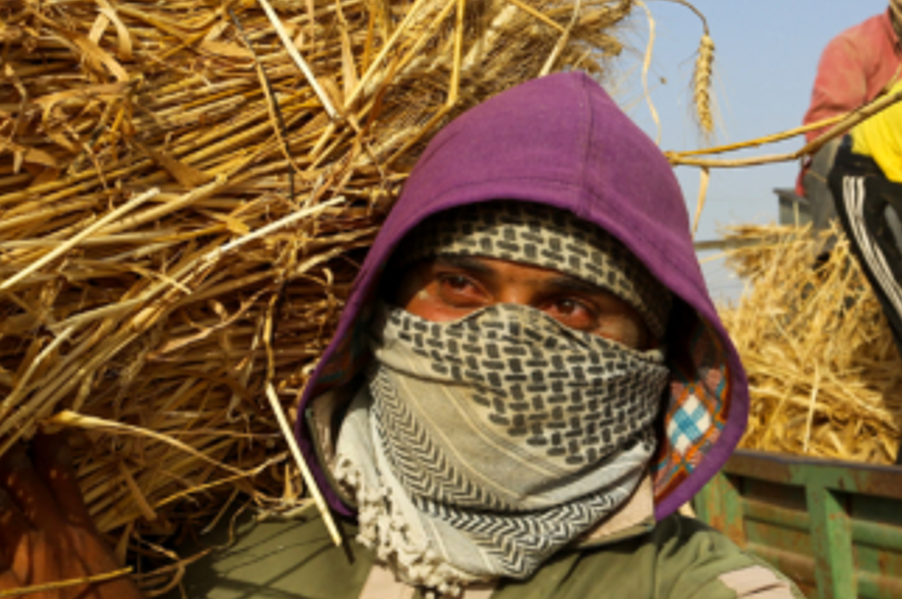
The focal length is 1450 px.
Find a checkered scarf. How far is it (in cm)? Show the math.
Position in the image: (494, 440)
Endpoints: (351, 491), (665, 379)
Apparent size = sqrt((665 - 351)**2 + (491 - 379)**2) = 333 px
Real size ~ 28.1 cm
Depth = focal length * real size / apparent size = 1450 * 28.1 / 333 = 122.4 cm
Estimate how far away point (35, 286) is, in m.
1.073
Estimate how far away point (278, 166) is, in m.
1.189
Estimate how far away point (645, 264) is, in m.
1.230
